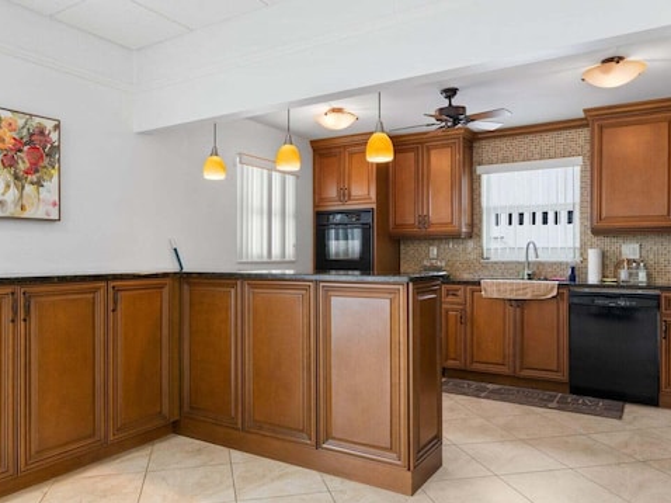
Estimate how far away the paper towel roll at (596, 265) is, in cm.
489.1
